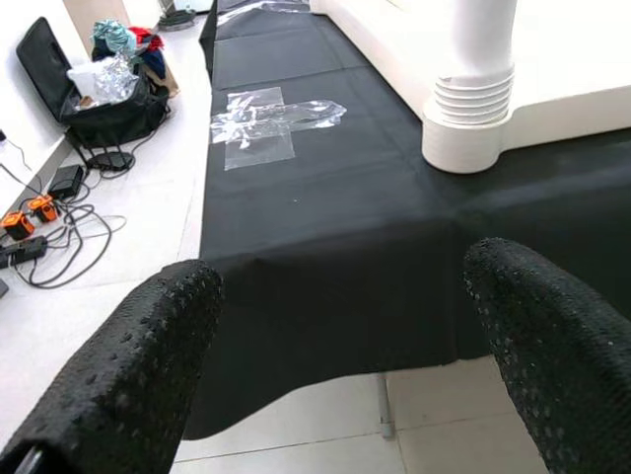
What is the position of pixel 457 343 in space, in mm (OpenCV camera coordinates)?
(92, 71, 269)

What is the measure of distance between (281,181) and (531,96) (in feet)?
0.592

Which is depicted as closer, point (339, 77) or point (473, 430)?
point (339, 77)

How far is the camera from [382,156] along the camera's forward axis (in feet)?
0.988

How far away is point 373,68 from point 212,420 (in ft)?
1.235

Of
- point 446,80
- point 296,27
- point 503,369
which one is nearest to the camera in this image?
point 503,369

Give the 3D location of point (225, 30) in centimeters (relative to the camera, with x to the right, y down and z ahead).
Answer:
(-14.8, -32.1, 61.5)

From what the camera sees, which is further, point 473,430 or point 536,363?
point 473,430

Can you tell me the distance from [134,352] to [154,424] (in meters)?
0.013

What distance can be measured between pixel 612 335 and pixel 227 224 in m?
0.225

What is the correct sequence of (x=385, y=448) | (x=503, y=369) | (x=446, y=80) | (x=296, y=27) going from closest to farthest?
1. (x=503, y=369)
2. (x=446, y=80)
3. (x=296, y=27)
4. (x=385, y=448)

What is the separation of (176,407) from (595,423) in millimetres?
68

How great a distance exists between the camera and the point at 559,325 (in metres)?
0.068

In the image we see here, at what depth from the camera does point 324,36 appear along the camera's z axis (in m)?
0.548

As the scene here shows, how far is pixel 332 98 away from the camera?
38.8cm

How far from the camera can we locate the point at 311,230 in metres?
0.246

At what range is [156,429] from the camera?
0.212ft

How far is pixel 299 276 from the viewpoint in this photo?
0.789ft

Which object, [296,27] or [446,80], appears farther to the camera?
[296,27]

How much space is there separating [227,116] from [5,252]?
4.243 ft

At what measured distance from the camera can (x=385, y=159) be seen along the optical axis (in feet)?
0.974

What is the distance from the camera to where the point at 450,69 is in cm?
24.3

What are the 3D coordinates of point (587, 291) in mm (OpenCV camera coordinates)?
(47, 10, 71)
